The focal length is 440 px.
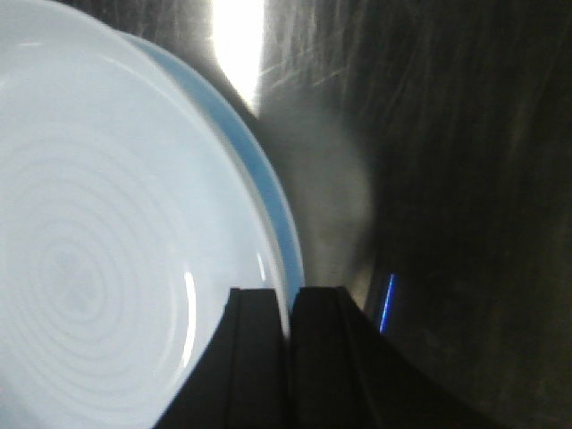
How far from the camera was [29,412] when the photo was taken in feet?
0.556

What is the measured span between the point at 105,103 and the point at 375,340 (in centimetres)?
11.5

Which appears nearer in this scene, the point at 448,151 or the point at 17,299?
the point at 448,151

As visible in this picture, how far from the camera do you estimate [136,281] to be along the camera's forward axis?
159 mm

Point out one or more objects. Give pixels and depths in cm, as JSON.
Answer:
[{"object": "counter", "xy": [447, 179], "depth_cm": 14.0}]

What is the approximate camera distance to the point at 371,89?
0.477ft

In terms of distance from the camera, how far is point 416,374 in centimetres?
7.6

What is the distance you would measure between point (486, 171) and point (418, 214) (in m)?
0.024

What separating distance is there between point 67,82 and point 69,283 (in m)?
0.071

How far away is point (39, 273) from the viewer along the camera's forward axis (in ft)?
0.545

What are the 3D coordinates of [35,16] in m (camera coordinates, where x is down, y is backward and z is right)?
(-0.052, -0.128, -0.072)

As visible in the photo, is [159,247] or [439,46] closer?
[439,46]

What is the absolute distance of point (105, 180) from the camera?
16.0 cm

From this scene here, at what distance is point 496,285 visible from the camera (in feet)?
0.453

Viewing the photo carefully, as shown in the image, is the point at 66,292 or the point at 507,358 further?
the point at 66,292

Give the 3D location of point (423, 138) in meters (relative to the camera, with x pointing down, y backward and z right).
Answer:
(-0.019, -0.141, 0.043)

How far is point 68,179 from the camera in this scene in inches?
6.49
